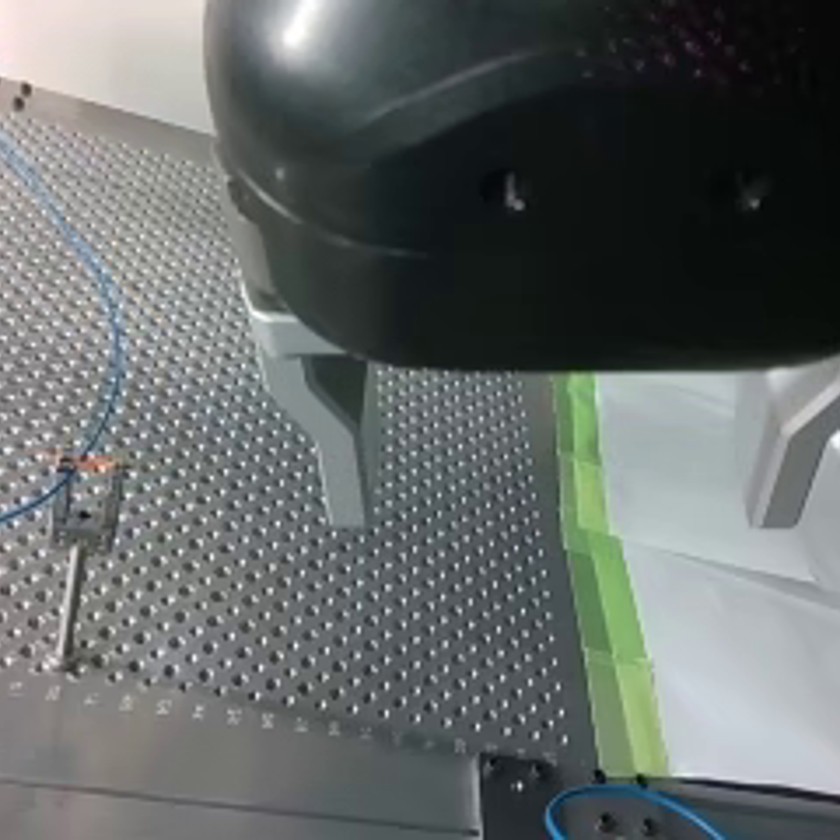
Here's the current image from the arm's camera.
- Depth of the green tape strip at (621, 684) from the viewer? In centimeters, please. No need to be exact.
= 74
